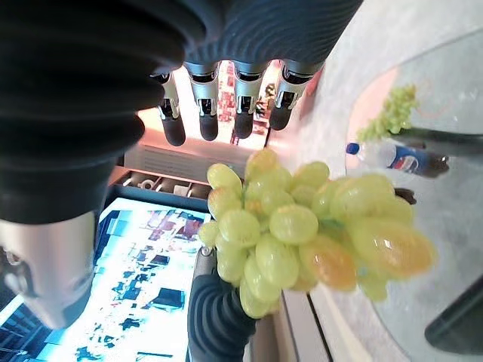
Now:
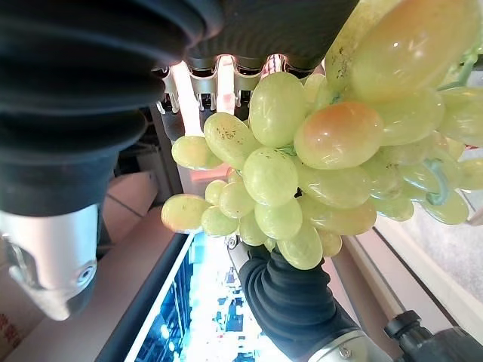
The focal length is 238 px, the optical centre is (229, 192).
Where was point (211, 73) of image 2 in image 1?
on the gripper
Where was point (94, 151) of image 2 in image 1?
on the gripper
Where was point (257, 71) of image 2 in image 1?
on the gripper
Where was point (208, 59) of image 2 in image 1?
on the gripper
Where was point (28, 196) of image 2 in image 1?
on the gripper
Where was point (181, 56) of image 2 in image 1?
on the gripper
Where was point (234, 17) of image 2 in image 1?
on the gripper
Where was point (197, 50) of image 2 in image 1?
on the gripper
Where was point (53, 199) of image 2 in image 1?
on the gripper
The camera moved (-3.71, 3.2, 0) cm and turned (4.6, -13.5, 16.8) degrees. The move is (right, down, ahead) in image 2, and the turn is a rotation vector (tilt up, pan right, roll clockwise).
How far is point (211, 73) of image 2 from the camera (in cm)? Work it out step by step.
In image 1: it moves with the camera, so can't triangulate
Depth ≈ 10.6 cm
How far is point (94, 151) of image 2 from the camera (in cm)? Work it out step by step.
In image 1: it moves with the camera, so can't triangulate
Depth ≈ 4.8 cm
